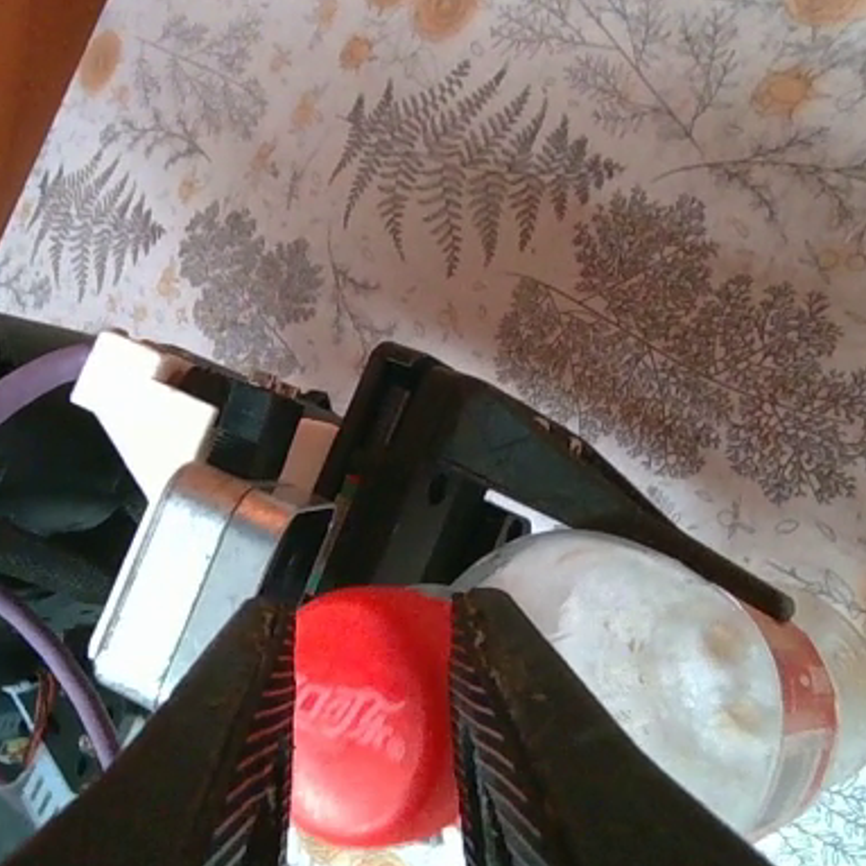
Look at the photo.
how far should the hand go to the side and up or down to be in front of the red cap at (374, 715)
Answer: Right: 0.0 centimeters, down: 1.6 centimeters.
